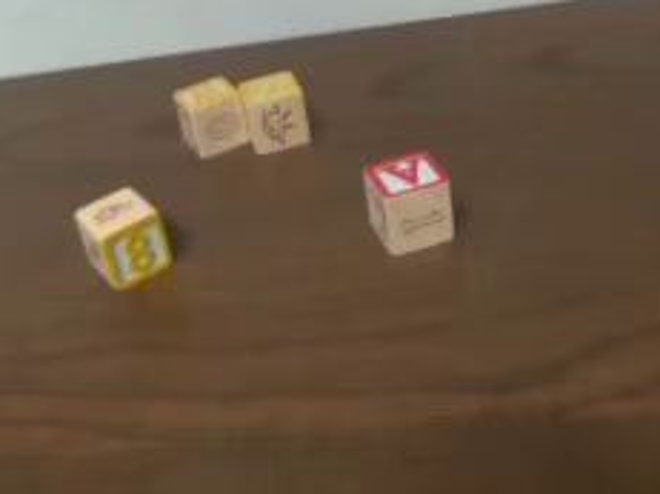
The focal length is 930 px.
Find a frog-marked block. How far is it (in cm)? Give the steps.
Position in the image: (118, 221)
Edges: (103, 197), (144, 279)
Size in pixels = sqrt((144 - 103)^2 + (279 - 197)^2) = 92 px
True size: about 4.0 cm
Distance from the camera = focal length * true size / size in pixels = 930 * 4.0 / 92 = 40.4 cm
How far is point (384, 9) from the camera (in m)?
0.584
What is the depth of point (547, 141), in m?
0.451
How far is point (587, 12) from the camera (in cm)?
56.5
